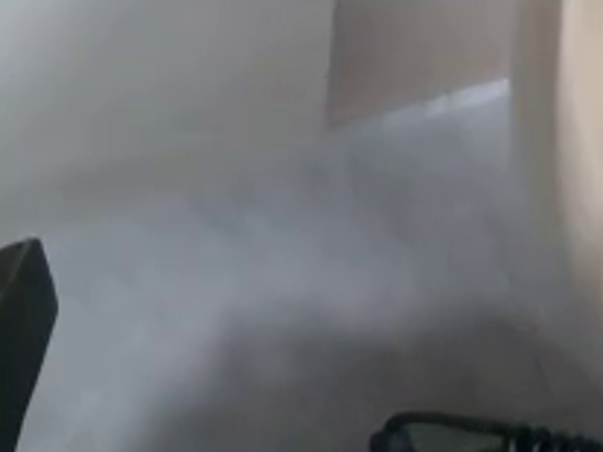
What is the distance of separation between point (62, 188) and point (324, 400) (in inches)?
10.56

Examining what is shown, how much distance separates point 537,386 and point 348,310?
0.16 metres

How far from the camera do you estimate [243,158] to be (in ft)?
2.02

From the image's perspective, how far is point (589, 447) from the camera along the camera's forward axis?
47.2 cm

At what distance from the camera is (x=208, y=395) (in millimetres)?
711

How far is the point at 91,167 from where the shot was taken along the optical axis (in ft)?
1.78

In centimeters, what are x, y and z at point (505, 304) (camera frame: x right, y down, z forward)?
(15.8, 6.2, 73.1)

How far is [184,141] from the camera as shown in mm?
548

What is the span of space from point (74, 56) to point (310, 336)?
14.59 inches

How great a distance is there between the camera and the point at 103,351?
71.4 centimetres

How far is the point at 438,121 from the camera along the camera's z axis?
2.483 ft

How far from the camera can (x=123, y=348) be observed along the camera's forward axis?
715 mm

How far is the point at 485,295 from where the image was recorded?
0.73 meters

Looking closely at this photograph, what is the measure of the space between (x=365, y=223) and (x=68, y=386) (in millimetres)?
257

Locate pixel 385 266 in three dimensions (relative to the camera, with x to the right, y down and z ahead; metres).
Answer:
(0.065, 0.033, 0.734)

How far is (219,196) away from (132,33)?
347 mm

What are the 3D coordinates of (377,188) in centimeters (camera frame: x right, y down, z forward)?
(5.9, -2.8, 74.4)
